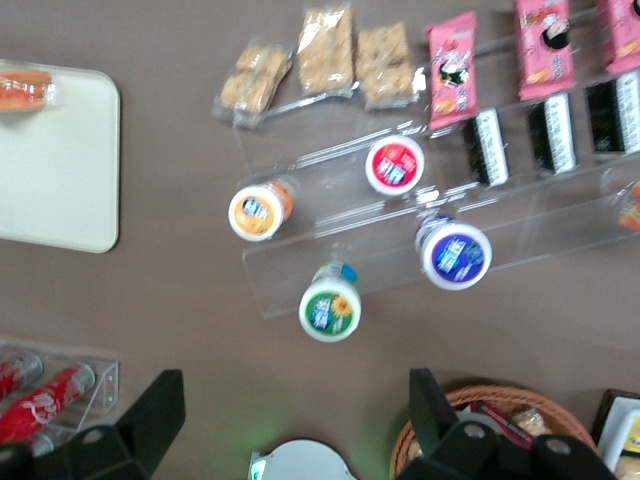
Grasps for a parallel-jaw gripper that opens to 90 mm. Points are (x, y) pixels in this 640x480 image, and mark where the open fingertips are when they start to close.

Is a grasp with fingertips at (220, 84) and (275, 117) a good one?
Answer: Yes

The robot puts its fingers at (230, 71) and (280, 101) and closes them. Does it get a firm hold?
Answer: Yes

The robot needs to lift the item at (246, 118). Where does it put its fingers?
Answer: [[229, 69], [282, 100]]

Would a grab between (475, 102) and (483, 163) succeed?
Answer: No

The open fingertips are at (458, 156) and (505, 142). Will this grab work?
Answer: Yes

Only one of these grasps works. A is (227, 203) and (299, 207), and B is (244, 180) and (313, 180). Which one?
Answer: A

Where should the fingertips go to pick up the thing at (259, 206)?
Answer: [[246, 179], [278, 242]]

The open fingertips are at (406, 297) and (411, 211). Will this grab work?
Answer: No

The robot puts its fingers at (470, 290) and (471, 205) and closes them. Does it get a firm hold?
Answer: Yes

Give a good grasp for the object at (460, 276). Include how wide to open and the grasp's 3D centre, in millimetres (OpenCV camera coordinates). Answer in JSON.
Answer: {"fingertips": [[416, 276], [483, 220]], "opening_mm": 78, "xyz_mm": [114, 8, 352]}

